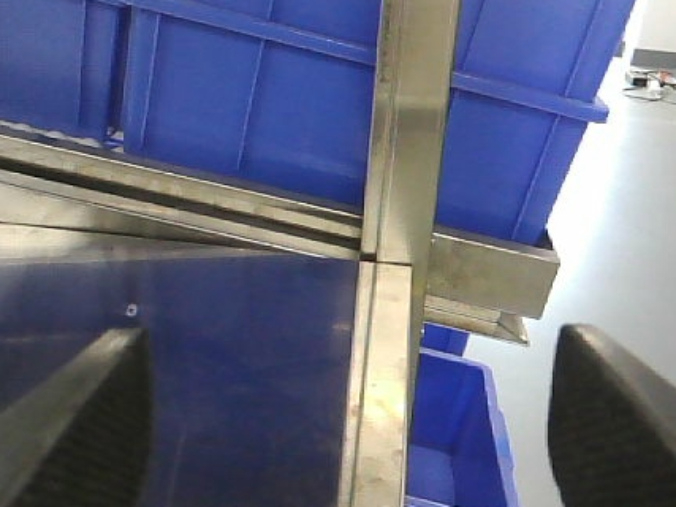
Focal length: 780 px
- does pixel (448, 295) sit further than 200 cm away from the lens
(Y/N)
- N
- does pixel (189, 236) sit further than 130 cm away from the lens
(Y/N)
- N
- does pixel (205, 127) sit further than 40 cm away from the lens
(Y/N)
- Y
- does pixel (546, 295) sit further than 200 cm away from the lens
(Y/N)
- N
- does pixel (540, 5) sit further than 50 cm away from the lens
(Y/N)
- Y
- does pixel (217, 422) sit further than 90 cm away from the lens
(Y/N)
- N
